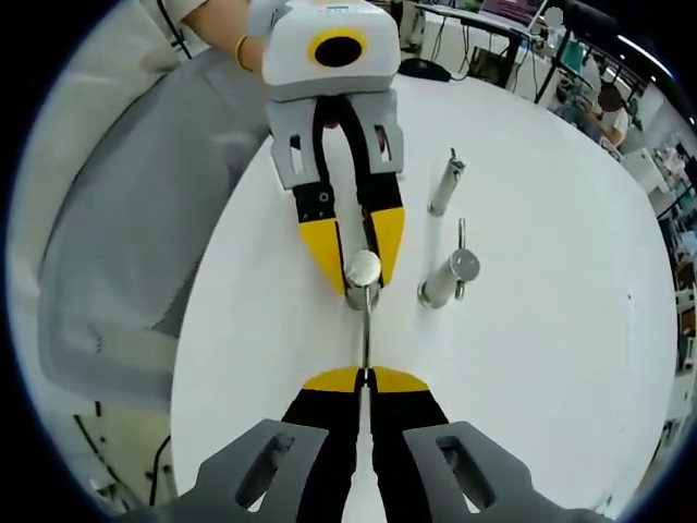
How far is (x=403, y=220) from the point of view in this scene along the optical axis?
13.2cm

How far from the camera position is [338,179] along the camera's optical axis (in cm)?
22.1

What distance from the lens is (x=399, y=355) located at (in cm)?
16.1

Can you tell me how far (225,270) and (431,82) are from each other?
46.0 centimetres

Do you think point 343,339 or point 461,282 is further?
point 343,339

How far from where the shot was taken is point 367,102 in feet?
0.389

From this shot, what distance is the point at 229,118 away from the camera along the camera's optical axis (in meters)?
0.216

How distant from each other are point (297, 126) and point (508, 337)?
0.731 ft

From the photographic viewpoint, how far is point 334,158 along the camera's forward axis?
0.232m

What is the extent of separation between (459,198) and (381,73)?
0.152 m

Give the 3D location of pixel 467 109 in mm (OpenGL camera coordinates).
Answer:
(178, 258, -284)

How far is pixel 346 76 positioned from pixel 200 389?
0.256 meters

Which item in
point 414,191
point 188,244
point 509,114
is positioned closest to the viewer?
point 414,191

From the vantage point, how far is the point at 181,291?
25.0 centimetres

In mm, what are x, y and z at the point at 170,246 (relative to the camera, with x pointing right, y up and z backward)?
(-229, 24, -211)

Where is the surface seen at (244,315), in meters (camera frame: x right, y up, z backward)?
(-0.095, -0.041, -0.172)

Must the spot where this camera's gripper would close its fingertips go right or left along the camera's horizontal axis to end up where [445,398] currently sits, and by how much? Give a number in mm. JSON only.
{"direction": "right", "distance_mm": 62}

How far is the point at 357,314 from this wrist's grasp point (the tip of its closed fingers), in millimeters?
54

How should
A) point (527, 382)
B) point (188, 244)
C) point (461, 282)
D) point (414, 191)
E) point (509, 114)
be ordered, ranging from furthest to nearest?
point (509, 114), point (188, 244), point (414, 191), point (527, 382), point (461, 282)

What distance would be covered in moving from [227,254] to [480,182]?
27.5 centimetres

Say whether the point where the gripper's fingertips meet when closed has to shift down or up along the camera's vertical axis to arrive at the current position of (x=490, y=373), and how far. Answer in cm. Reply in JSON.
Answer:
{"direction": "down", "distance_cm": 2.6}

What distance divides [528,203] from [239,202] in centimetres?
32.9

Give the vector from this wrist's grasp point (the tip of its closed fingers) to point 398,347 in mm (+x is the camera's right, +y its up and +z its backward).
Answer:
(25, 2, -38)

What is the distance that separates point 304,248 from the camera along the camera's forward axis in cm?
19.3

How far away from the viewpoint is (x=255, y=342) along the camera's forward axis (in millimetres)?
164

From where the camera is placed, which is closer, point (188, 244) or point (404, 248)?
point (404, 248)

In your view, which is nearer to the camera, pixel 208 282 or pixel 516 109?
pixel 208 282
